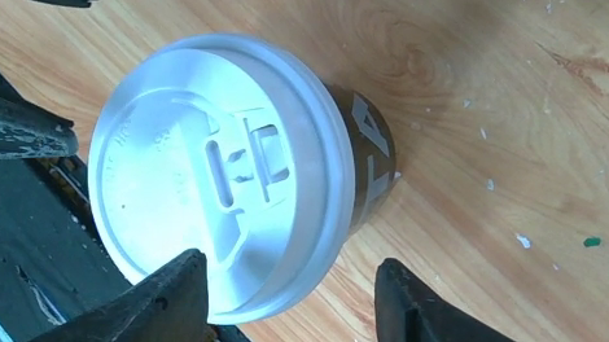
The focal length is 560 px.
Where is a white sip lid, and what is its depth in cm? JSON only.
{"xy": [223, 170], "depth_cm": 16.1}
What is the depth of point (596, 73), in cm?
20.4
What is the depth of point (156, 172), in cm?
16.8
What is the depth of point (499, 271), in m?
0.23
